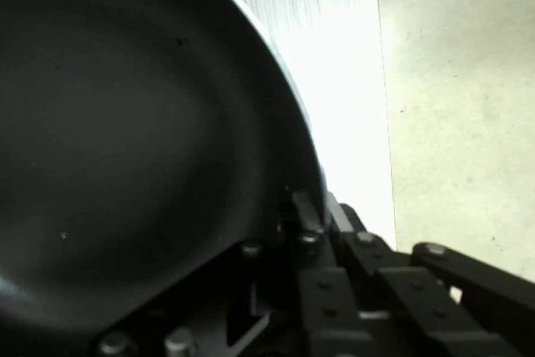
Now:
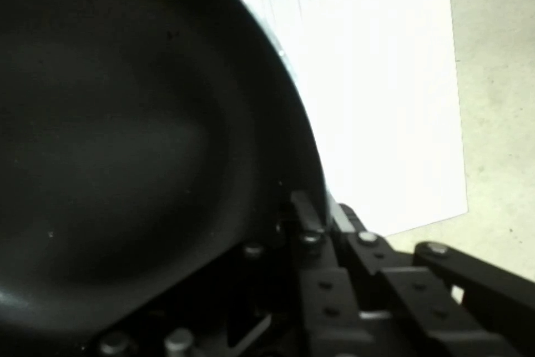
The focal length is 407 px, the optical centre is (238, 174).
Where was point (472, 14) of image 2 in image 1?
[473, 32]
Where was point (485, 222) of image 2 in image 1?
[470, 230]
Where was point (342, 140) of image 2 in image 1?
hidden
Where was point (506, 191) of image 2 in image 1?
[492, 202]
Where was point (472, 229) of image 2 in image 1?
[456, 235]
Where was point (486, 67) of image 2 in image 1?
[482, 84]
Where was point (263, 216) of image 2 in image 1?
moved
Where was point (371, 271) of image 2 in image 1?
on the gripper
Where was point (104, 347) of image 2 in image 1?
on the gripper
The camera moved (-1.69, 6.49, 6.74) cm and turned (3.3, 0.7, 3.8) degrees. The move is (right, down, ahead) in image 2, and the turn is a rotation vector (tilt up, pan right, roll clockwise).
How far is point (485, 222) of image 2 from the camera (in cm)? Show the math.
Match in image 1: (470, 230)
Lens distortion: small
With the camera's turn undone = (470, 230) rotated by (-3.3, -0.7, -3.8) degrees = (469, 238)
Disparity in x = 469 - 485 = -16 px
Pixels from centre = 469 - 238 = 231 px
Depth = (focal length * move right - pixels from centre * move ahead) / disparity = (407 * (-1.69) - 231 * 6.74) / (-16) = (-687.83 - 1556.94) / (-16) = -2244.77 / (-16) = 140.3 cm
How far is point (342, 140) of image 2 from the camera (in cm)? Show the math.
Match in image 1: hidden, so can't triangulate
Estimated depth ≈ 24.4 cm
